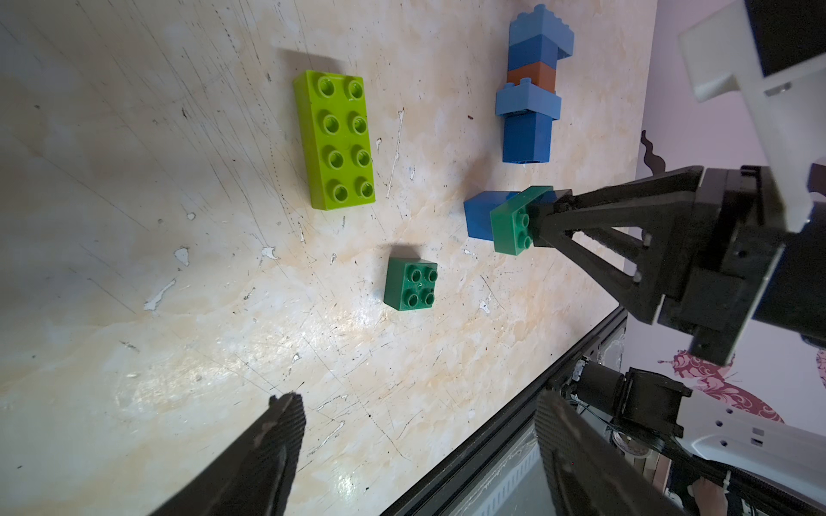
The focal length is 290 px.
- How wide does the hand have to open to take the small dark green square brick @ (410, 284) (centimeters)? Roughly is fine. Just the number.
= 4
- Quick one: depth of the small dark green square brick @ (410, 284) (centimeters)? Roughly is fine. Just the number.
= 20
- Which is nearer to us in this shot, the black rail @ (514, 411) or the lime oblong brick @ (334, 138)?
= lime oblong brick
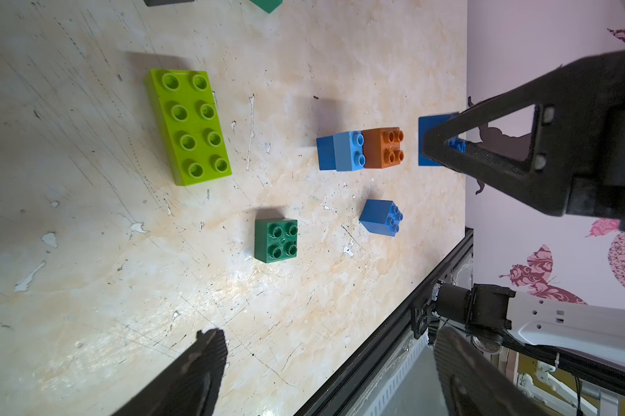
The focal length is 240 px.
- How wide does the hand have to open to take the dark green square brick @ (276, 241) (centimeters)? Roughly is fine. Just the number.
= 4
- Quick one: depth of the lime oblong brick @ (188, 126) (centimeters)? Roughly is fine. Just the number.
= 15
